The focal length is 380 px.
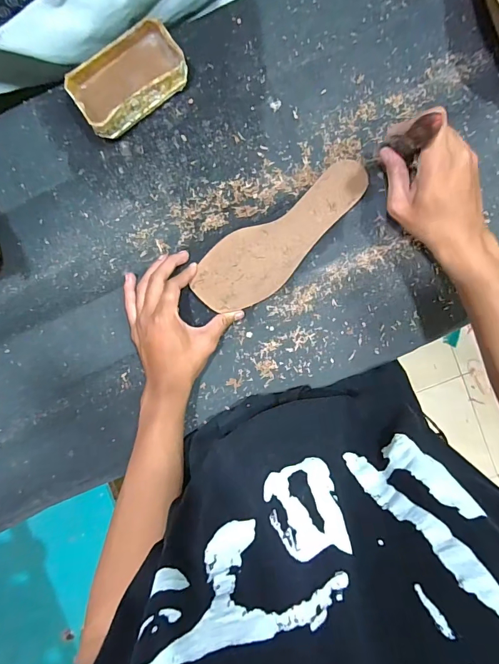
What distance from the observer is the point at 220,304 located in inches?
17.93

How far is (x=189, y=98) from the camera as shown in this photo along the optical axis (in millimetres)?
441

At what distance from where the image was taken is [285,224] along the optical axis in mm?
445

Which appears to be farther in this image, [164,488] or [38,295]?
[38,295]

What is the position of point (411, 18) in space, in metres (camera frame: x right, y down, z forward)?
(0.191, -0.372, 0.444)

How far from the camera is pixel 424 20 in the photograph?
449 mm

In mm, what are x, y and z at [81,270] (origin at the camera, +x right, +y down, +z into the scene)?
(-218, -80, 488)

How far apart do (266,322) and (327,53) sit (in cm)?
32.6

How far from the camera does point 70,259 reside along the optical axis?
487mm

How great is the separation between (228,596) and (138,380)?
0.301m

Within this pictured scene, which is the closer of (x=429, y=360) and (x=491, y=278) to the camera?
(x=491, y=278)

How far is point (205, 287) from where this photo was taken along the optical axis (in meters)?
0.451

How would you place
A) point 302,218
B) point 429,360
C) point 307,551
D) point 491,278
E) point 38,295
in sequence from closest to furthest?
point 307,551 < point 491,278 < point 302,218 < point 38,295 < point 429,360

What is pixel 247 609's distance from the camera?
0.681 ft

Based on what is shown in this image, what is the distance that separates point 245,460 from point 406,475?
124mm

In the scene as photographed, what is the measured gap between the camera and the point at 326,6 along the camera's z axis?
434mm

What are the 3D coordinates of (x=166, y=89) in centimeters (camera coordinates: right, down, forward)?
(-9.2, -27.0, 41.8)

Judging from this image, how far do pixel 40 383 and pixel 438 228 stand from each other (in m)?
0.491

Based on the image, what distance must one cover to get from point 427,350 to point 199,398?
447 mm

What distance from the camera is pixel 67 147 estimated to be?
444 mm

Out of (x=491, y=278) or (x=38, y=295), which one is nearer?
(x=491, y=278)

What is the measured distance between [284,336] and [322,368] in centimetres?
6.1

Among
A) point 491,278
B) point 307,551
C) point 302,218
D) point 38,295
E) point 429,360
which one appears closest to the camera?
point 307,551
